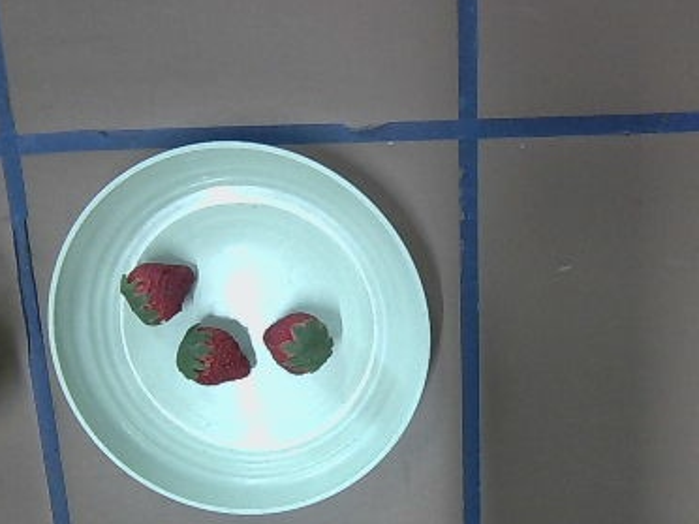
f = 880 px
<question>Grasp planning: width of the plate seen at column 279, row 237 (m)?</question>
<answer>0.198m</answer>
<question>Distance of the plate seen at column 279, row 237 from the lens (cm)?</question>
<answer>46.1cm</answer>
